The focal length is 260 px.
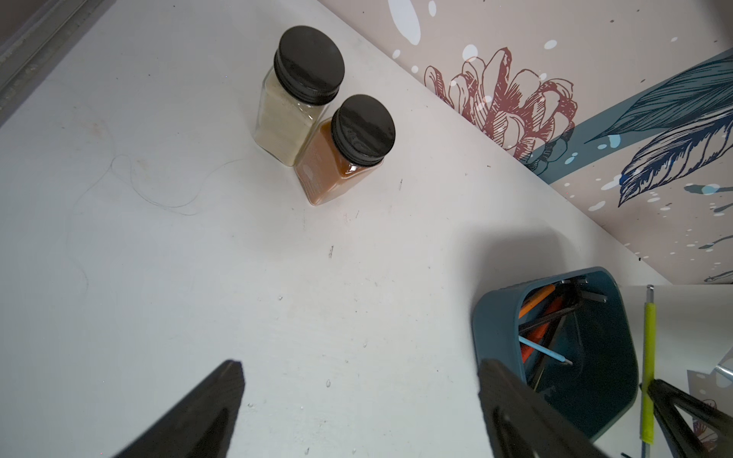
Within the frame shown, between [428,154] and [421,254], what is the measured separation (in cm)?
12.4

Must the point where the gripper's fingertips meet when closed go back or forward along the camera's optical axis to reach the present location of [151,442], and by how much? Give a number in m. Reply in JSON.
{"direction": "back", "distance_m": 0.036}

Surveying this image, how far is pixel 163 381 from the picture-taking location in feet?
0.592

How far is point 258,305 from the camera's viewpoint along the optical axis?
0.707 ft

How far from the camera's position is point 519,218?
1.309ft

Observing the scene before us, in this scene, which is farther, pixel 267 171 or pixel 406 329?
pixel 406 329

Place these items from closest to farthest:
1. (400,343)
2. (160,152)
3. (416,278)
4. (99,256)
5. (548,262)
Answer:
(99,256), (160,152), (400,343), (416,278), (548,262)

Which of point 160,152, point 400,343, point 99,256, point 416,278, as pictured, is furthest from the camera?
point 416,278

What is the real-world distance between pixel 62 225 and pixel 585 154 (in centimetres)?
60.7

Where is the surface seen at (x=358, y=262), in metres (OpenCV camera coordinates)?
(-0.004, 0.037, 0.264)

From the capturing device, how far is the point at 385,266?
0.277 m

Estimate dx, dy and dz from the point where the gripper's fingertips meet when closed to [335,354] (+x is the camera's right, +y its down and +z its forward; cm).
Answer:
(-2.5, 6.2, 14.1)

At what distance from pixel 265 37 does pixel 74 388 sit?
1.001ft

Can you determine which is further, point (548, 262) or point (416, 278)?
point (548, 262)

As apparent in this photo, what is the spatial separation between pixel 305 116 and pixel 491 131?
334 millimetres

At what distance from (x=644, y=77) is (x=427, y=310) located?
356mm

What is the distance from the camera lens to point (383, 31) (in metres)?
0.313

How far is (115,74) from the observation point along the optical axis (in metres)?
0.201

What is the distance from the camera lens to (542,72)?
1.040 ft

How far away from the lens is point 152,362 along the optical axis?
0.179 m

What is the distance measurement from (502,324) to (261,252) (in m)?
0.251

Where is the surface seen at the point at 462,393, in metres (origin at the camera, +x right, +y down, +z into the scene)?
(0.114, 0.181, 0.292)

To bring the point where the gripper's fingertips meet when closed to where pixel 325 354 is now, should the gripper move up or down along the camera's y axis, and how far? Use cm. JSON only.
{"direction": "down", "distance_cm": 6.0}

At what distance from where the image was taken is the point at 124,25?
8.24 inches

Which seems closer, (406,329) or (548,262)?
(406,329)

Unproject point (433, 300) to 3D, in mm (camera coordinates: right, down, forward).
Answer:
(83, 84, 298)

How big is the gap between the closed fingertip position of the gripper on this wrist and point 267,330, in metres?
0.147
